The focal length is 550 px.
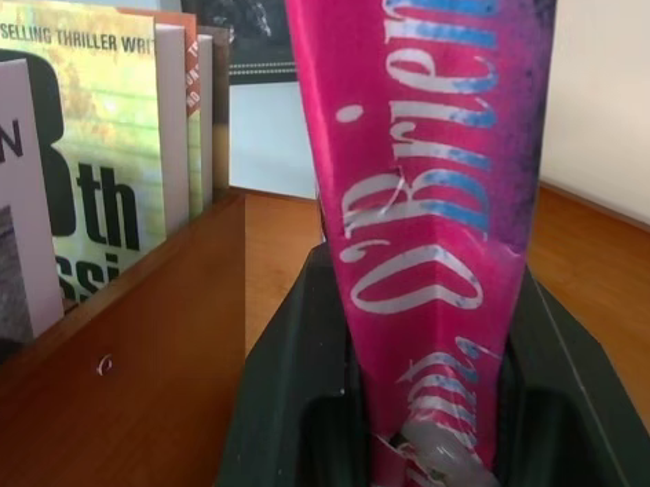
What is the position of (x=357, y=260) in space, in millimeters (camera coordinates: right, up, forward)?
(4, -2, 60)

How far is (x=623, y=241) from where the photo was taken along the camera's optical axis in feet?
0.917

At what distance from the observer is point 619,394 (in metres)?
0.060

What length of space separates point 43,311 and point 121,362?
45mm

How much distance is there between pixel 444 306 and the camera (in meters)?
0.061

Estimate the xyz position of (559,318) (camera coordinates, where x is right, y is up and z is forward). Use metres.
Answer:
(0.030, -0.010, 0.068)

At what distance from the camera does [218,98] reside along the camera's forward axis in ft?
0.886

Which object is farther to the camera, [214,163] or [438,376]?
[214,163]

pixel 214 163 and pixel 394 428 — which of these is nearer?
pixel 394 428

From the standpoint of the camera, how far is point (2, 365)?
0.567 feet

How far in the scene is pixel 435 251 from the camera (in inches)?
2.34

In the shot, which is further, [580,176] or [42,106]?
[580,176]

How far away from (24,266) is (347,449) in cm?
14.8

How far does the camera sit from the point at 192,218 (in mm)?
267

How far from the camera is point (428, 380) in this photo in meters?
0.065

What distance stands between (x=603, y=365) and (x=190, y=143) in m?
0.228

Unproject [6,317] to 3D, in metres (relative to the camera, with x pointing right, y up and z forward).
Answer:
(-0.097, -0.022, 0.171)

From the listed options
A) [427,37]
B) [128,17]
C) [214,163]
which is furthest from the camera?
[214,163]

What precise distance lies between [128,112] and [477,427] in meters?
0.199

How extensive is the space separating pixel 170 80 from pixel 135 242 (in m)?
0.074

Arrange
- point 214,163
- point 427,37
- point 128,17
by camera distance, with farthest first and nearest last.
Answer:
point 214,163 → point 128,17 → point 427,37

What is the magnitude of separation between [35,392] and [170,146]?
4.52 inches

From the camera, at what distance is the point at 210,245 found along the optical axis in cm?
27.0
